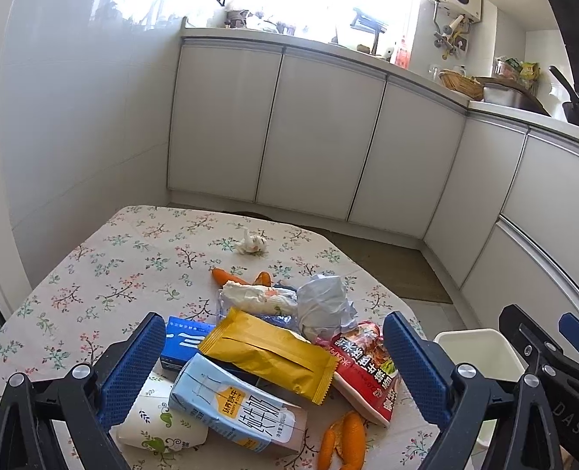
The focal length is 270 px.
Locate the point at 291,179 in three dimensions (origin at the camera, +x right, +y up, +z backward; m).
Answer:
(0.010, 0.220, -1.054)

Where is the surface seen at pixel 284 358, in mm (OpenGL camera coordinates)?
(-4, -115, -232)

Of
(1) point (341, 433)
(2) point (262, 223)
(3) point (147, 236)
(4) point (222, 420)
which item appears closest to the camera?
(4) point (222, 420)

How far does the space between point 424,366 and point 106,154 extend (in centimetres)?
78.9

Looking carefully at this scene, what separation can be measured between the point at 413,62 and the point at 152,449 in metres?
1.839

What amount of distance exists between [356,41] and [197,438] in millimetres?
1529

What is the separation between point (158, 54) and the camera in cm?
66.6

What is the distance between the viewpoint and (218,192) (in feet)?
3.559

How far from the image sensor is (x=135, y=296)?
31.7cm

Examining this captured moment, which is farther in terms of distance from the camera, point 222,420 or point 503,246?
point 503,246

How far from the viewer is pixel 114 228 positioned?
436 mm

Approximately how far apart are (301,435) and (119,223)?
1.586 feet

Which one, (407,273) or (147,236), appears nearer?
(147,236)

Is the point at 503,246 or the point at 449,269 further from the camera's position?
the point at 449,269

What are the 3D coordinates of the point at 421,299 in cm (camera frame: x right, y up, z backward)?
(49.3, -23.5, -89.2)

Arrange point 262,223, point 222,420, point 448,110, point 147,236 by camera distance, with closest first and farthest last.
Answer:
point 222,420 < point 147,236 < point 262,223 < point 448,110

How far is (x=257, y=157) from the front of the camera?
1009 millimetres

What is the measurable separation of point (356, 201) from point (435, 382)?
107.1cm

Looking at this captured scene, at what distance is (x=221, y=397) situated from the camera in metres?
0.185

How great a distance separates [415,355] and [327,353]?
0.193 metres

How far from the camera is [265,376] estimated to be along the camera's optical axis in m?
0.220

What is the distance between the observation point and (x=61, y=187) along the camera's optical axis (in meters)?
0.427

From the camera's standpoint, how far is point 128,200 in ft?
2.497
